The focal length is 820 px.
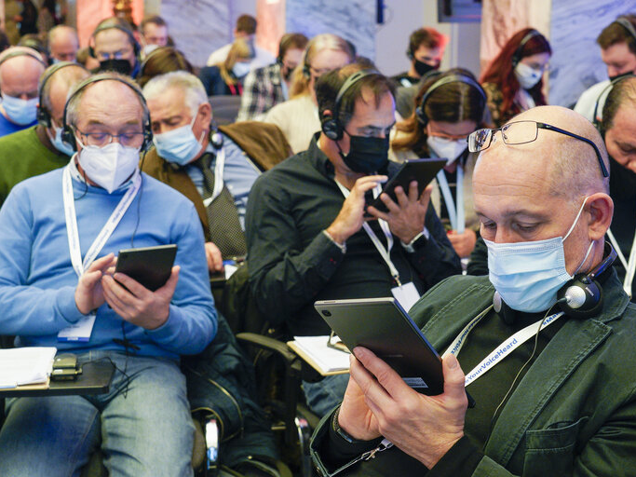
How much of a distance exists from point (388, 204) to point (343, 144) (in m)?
0.36

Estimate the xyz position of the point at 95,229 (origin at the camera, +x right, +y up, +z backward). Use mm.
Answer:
(-842, 33, -3119)

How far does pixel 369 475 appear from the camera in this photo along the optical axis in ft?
6.44

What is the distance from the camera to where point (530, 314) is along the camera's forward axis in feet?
6.62

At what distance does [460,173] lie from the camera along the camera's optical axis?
4.32 meters

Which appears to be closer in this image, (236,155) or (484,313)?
(484,313)

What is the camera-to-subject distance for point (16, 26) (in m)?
14.1

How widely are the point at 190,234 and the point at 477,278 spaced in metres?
1.32

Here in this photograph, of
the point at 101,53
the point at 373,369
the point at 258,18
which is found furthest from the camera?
the point at 258,18

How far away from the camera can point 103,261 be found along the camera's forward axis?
279cm

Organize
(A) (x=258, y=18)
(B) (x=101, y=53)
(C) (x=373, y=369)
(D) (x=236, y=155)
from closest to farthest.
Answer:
(C) (x=373, y=369)
(D) (x=236, y=155)
(B) (x=101, y=53)
(A) (x=258, y=18)

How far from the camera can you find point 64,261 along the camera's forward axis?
10.0 feet

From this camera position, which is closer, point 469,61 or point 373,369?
point 373,369

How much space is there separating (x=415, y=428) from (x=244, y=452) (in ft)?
5.13

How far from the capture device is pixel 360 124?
3.53 m

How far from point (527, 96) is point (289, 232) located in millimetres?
3137

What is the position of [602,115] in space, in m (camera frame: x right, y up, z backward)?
(1.19, 0.51, -3.44)

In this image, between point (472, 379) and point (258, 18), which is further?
point (258, 18)

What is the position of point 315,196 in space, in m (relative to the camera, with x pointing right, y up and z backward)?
(-0.01, 0.18, -3.51)

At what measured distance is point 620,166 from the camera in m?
3.35

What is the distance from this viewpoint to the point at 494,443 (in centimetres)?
180

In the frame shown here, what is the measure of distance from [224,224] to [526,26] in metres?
4.38

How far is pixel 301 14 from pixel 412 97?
4087 mm
